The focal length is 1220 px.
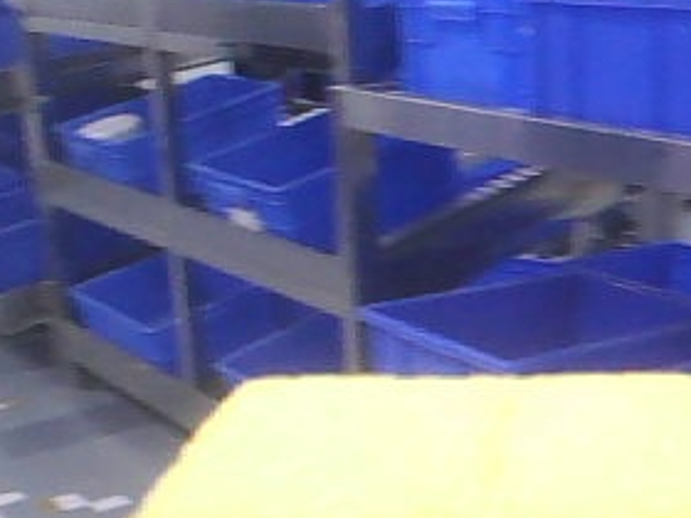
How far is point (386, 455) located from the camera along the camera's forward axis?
8.7 cm

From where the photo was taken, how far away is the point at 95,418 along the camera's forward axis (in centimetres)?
342.6

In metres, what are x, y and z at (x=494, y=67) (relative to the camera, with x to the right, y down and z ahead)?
(0.198, -0.254, 1.620)

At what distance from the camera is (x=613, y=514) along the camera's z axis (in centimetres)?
7.6

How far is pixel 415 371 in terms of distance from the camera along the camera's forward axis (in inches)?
72.95

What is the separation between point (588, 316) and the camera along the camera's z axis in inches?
79.46

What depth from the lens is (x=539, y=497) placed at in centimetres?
7.9

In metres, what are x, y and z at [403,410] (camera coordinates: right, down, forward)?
(0.005, 0.012, 0.096)

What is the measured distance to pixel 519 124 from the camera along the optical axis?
5.183ft

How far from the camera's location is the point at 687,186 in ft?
4.311

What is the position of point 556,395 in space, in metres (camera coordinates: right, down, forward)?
(0.017, 0.011, 0.098)

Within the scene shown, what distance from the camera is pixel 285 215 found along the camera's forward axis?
2307 millimetres
